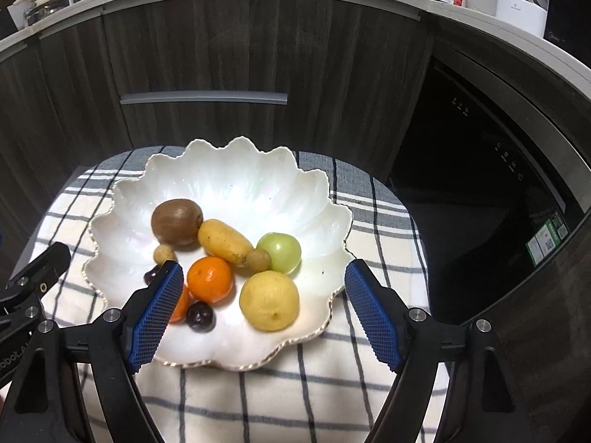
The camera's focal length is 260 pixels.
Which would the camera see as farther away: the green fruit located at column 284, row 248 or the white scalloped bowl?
the white scalloped bowl
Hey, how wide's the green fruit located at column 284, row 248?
3 cm
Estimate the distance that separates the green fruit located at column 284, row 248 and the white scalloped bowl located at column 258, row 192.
11 cm
